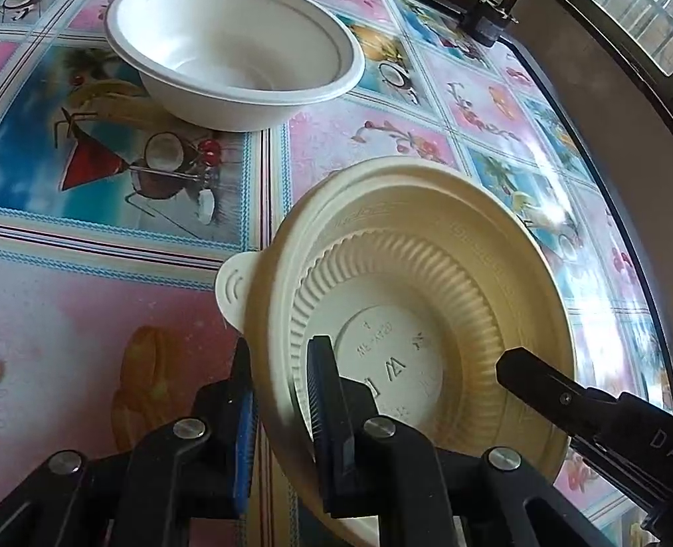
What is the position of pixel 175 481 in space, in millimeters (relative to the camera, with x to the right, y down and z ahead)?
(-27, 38, 63)

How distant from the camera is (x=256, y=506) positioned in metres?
0.123

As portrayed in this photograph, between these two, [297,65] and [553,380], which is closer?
[553,380]

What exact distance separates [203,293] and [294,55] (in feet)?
0.493

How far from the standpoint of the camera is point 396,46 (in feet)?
1.100

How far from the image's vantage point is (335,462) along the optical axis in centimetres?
7.4

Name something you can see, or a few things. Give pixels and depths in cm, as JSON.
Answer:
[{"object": "counter", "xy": [34, 313], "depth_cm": 11.5}]

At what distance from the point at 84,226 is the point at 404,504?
146 mm

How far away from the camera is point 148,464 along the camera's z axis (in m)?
0.065

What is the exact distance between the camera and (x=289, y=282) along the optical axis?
106mm

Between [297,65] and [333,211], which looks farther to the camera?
[297,65]

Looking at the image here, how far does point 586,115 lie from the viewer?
1.102 meters

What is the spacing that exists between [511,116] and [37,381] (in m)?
0.435

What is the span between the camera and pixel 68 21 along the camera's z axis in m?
0.183

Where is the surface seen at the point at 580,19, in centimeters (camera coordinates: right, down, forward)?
(88.0, -82.8, 102.2)

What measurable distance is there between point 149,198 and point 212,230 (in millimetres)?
31

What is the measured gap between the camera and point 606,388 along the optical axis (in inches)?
9.46

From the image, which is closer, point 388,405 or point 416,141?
point 388,405
